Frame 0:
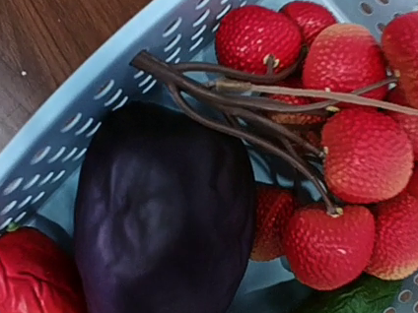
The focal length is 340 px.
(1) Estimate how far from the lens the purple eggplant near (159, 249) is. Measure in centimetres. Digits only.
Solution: 10.4
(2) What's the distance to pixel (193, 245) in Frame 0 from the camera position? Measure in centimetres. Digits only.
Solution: 10.6
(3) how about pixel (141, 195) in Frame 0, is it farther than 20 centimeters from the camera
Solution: nope
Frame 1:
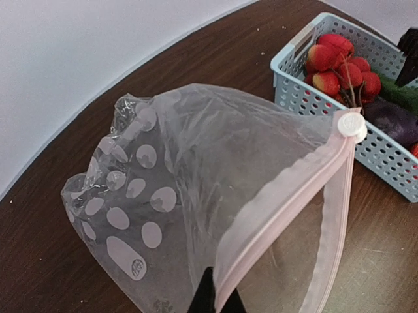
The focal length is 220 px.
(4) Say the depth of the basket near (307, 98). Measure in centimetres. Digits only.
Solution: 24.1
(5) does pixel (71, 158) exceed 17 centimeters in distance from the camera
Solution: yep
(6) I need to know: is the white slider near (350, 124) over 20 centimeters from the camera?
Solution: nope
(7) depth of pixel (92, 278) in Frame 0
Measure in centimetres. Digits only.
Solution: 10.9
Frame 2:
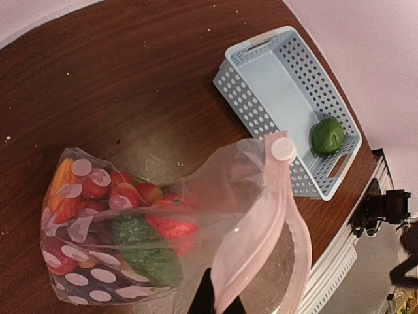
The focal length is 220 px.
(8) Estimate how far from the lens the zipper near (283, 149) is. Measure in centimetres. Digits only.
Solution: 13.4
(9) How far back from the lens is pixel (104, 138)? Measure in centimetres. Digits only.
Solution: 29.2
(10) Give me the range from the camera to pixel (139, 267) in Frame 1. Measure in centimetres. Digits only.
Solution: 25.1
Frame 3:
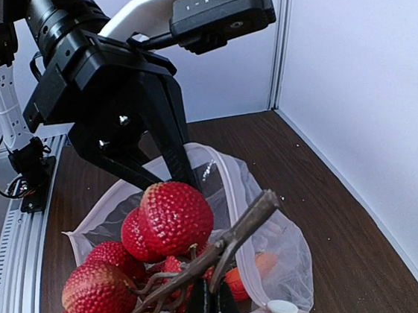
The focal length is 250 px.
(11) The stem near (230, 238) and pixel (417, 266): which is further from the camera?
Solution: pixel (417, 266)
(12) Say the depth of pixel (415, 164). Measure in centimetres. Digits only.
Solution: 38.1
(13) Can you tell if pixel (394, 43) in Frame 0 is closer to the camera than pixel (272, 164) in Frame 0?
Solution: yep
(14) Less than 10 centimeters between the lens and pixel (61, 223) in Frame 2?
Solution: nope
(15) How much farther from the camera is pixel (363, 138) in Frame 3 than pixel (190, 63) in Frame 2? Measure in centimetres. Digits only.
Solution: 15.3
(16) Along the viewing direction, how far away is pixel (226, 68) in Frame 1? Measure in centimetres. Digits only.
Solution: 36.3
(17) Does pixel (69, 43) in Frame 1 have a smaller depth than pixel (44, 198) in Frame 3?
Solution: yep
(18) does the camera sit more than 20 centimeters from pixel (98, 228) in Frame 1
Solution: yep
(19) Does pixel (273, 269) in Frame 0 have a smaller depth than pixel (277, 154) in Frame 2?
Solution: nope
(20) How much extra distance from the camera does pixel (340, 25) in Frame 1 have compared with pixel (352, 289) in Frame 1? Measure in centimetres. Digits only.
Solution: 8.2
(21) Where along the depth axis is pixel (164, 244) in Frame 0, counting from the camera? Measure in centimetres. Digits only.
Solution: 10.4
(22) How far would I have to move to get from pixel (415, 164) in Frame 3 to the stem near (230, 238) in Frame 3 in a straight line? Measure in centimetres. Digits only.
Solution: 50.2
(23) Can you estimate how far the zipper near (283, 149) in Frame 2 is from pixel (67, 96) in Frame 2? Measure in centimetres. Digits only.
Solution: 31.7
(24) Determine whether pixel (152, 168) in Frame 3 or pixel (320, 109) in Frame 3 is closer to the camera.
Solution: pixel (152, 168) in Frame 3
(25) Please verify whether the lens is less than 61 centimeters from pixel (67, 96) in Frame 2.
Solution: yep
